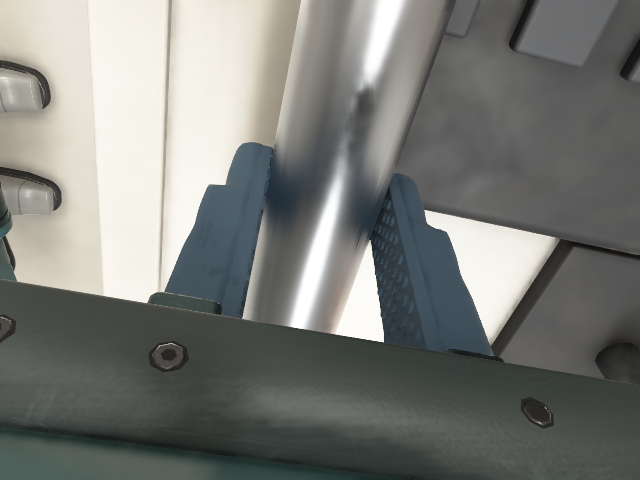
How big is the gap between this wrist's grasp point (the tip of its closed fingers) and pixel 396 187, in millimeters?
25

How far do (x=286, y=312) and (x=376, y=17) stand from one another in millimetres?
90

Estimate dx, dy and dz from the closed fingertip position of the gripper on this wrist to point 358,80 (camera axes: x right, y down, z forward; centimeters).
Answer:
(0.8, -1.9, -4.5)

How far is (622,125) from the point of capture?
17.6cm

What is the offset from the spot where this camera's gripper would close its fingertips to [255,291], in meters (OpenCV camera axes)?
(-0.022, 0.035, 0.004)

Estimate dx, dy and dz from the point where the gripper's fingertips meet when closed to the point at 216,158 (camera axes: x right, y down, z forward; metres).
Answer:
(-0.048, -0.019, 0.061)

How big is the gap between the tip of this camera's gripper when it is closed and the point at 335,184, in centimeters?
2.9

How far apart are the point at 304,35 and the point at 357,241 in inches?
2.28

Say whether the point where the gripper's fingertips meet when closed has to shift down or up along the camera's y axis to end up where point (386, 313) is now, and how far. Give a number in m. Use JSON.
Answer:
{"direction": "down", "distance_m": 0.036}

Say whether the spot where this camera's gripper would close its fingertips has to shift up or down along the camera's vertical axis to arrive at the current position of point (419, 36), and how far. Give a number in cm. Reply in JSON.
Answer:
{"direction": "up", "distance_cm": 2.7}

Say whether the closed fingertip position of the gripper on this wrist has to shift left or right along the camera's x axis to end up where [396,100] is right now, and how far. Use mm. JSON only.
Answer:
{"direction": "right", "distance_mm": 17}

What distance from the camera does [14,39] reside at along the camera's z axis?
3.041 ft

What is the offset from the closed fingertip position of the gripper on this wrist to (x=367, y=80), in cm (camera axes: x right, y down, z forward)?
(1.0, -1.9, -4.5)

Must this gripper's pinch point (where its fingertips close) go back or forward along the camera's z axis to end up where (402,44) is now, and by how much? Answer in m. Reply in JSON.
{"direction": "back", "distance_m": 0.049}

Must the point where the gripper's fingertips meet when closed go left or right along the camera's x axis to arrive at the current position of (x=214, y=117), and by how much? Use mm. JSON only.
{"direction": "left", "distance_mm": 46}

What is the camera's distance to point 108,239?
234 mm

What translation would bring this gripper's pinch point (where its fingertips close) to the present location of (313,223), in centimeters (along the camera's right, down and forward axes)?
(-0.3, 1.3, -2.2)

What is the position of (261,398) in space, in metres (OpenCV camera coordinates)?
(-0.007, 0.019, 0.057)

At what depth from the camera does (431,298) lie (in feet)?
0.328

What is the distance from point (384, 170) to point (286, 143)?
27mm
